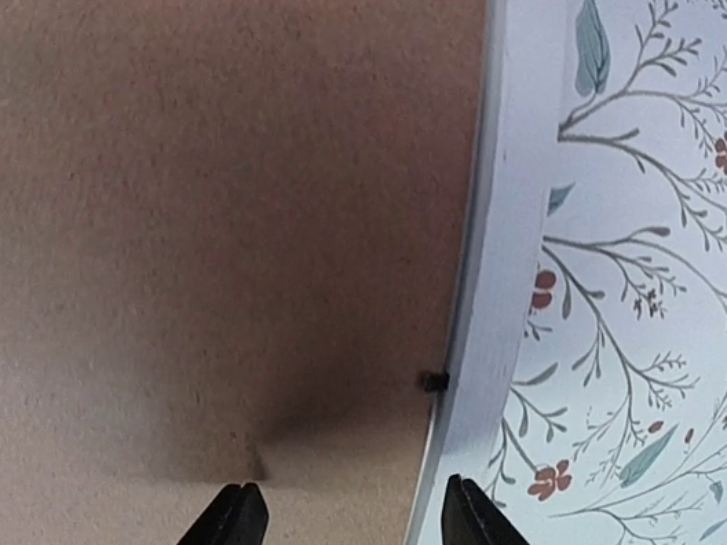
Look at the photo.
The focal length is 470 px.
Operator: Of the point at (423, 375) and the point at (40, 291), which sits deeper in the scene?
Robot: the point at (423, 375)
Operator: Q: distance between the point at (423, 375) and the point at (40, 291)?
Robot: 88 millimetres
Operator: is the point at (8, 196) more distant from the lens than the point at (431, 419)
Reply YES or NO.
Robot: NO
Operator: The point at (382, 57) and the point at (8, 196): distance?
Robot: 81 millimetres
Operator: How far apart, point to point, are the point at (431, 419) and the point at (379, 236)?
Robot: 51 millimetres
